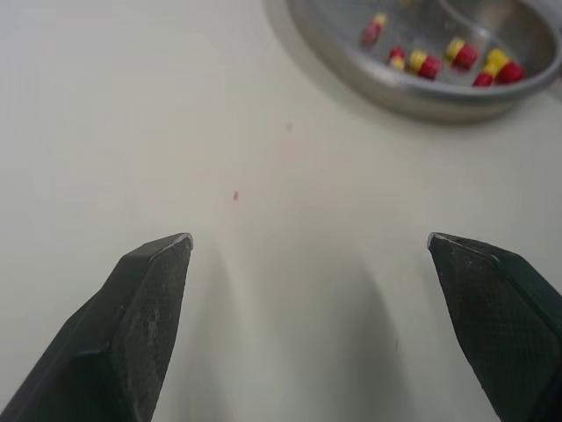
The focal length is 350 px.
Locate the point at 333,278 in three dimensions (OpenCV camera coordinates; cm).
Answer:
(1.8, 2.4, 12.2)

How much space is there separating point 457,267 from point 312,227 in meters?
0.055

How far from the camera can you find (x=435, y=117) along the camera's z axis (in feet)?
0.549

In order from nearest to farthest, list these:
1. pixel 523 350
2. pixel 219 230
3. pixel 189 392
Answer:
pixel 523 350 < pixel 189 392 < pixel 219 230

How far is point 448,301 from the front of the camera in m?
0.092

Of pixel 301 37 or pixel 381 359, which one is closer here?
pixel 381 359

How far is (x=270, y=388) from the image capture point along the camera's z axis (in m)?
0.105

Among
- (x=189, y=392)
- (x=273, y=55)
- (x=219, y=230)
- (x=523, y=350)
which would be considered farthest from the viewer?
(x=273, y=55)

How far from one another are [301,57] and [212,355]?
15.0 centimetres

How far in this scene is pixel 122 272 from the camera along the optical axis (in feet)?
0.226

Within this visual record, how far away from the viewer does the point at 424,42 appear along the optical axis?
0.674 ft

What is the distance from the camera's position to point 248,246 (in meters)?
0.125

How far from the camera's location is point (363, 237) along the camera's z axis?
130 millimetres

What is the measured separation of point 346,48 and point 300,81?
0.089 feet

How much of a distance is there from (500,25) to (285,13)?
0.129 meters

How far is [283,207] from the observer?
0.441 ft

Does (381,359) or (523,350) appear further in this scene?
(381,359)

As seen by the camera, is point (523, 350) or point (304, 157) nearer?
point (523, 350)

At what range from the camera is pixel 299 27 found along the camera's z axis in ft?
0.616

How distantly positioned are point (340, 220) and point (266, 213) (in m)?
0.029

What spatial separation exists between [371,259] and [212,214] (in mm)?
61

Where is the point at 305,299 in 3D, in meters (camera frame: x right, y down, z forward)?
(0.008, 0.030, 0.119)

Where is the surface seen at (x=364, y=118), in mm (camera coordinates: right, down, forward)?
(40, -44, 167)
